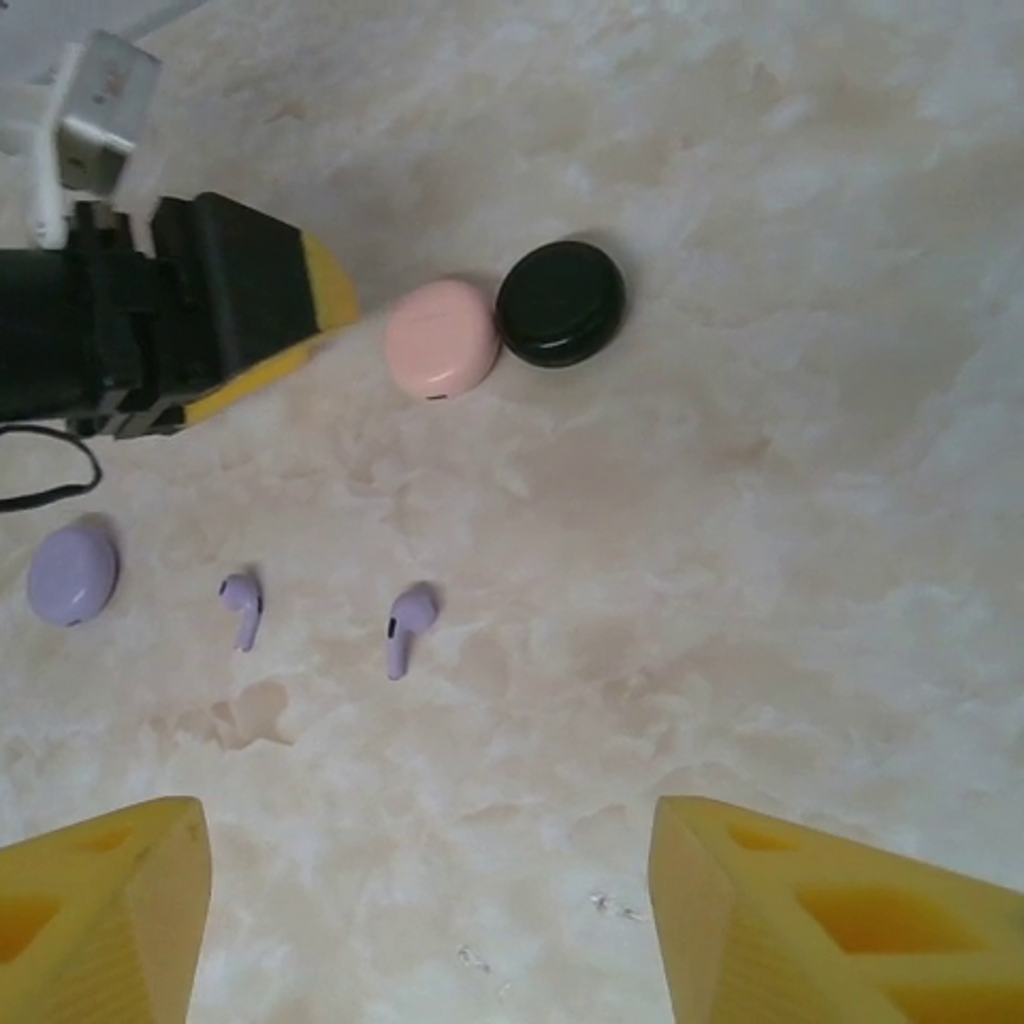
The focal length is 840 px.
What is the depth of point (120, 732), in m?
0.380
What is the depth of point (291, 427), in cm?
38.0
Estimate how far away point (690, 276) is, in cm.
30.6
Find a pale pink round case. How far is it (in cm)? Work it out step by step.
Location: (440, 346)
Edges: (388, 357), (493, 322)
Apparent size = sqrt((493 - 388)^2 + (357 - 322)^2) = 111 px
Physical size ≈ 4.5 cm
Distance from the camera = focal length * physical size / apparent size = 840 * 4.5 / 111 = 34.1 cm
